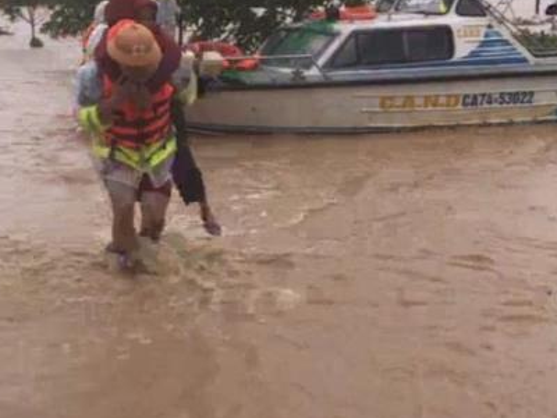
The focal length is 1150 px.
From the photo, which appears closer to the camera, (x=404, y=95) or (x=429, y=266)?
(x=429, y=266)

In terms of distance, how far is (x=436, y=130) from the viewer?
11996mm

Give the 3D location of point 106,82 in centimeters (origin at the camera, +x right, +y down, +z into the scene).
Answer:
(-82, -60, 549)

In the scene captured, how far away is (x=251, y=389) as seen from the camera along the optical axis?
4.54 meters

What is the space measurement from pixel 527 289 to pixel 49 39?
87.6 feet

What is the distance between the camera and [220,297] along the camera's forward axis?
229 inches

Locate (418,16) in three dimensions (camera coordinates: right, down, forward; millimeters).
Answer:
(1505, -2078, 12486)

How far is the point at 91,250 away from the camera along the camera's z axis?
684cm

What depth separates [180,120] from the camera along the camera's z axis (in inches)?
237

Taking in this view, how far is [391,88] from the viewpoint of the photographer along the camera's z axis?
11697mm

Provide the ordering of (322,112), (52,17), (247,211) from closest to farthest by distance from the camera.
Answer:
(247,211)
(322,112)
(52,17)

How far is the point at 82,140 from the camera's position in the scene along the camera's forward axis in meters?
11.7

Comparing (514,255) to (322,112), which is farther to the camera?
(322,112)

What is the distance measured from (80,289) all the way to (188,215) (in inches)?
80.3

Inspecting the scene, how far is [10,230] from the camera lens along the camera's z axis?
7.36 metres

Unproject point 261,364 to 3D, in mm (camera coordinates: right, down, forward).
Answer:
(-73, 650, 4838)

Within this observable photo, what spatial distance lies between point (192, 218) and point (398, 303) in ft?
7.55

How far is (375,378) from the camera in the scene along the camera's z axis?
4.74m

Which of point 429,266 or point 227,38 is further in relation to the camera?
point 227,38

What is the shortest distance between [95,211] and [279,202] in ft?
4.70

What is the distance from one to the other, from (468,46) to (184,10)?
13.4ft

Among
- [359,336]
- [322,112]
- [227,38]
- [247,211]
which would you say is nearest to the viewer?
[359,336]

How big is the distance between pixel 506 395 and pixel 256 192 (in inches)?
184
